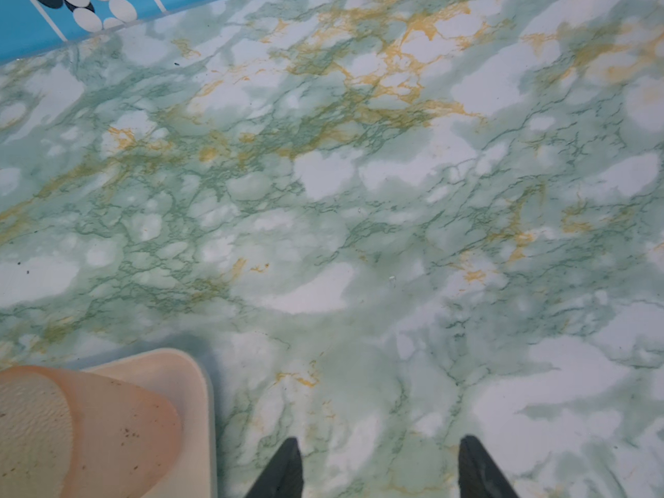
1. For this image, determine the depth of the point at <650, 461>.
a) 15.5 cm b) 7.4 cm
a)
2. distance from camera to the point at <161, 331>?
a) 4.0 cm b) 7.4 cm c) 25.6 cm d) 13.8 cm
c)
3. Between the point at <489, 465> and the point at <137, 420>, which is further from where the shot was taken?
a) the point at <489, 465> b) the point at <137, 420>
b)
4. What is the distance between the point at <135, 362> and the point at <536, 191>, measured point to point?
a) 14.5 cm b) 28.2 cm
b)
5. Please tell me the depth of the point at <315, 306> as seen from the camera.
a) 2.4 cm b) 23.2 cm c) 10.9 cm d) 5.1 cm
b)
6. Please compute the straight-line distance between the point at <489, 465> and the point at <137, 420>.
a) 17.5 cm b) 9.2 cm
a)
